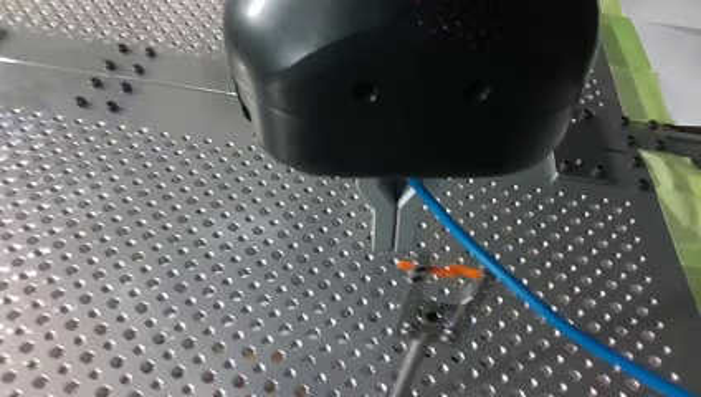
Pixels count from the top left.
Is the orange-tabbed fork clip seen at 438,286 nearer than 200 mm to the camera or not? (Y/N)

N

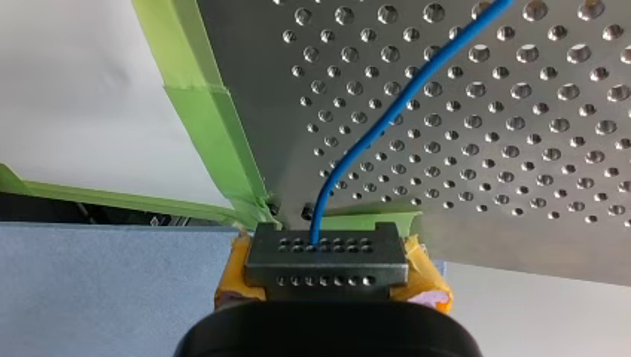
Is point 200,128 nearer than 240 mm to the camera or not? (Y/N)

N

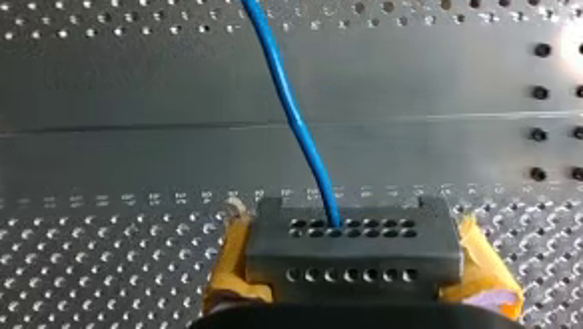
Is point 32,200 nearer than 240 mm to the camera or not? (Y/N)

N

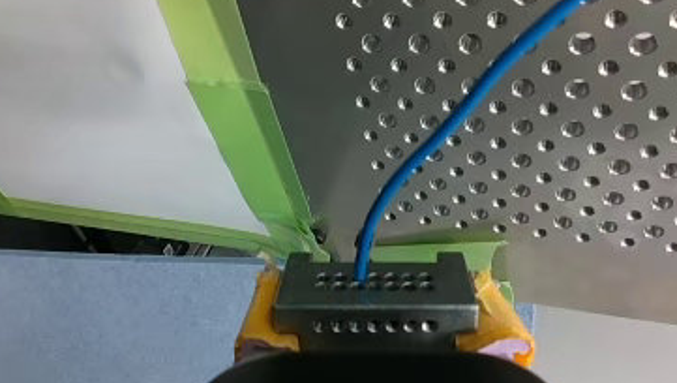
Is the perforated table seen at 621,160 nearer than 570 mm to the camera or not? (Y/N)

Y

